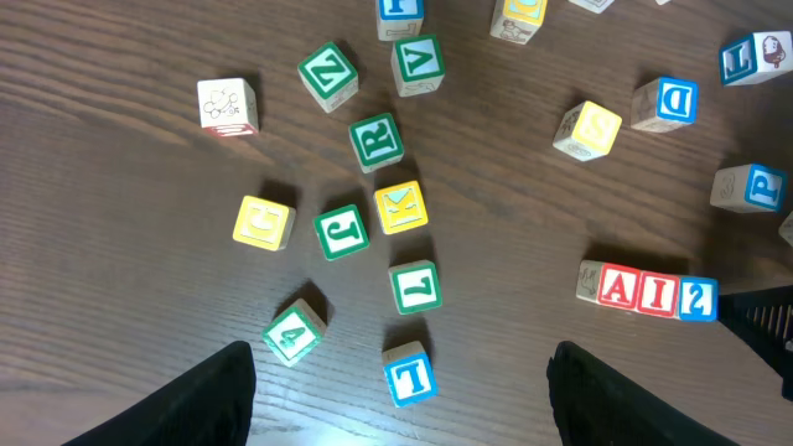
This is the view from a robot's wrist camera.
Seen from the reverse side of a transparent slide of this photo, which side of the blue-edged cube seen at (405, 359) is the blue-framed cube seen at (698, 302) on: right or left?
left
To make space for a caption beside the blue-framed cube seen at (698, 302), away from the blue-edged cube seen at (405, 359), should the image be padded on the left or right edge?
right
